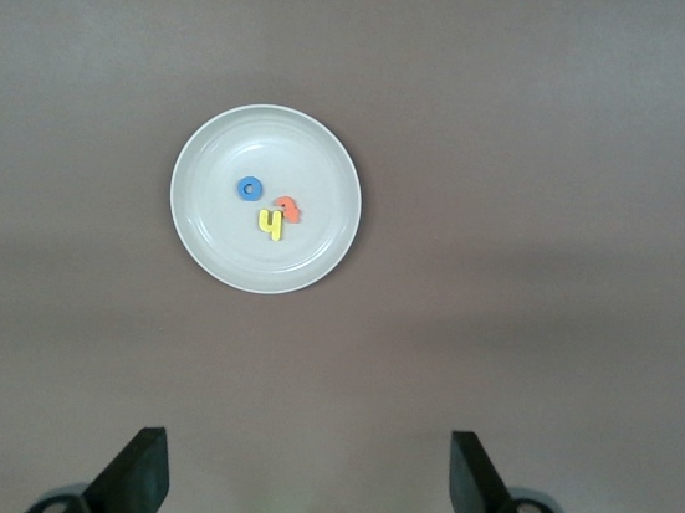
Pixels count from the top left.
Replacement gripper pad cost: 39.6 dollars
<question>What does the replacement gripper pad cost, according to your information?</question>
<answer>The replacement gripper pad costs 39.6 dollars.</answer>
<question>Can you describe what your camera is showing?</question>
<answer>A pale round plate holding a few small, colourful number-shaped pieces sits on a plain greyish-brown surface, with two dark gripper fingers at the bottom edge.</answer>
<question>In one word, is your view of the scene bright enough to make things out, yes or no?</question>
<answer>Yes</answer>
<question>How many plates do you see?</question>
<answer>Just one</answer>
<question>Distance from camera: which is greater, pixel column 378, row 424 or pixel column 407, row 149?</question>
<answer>pixel column 378, row 424</answer>
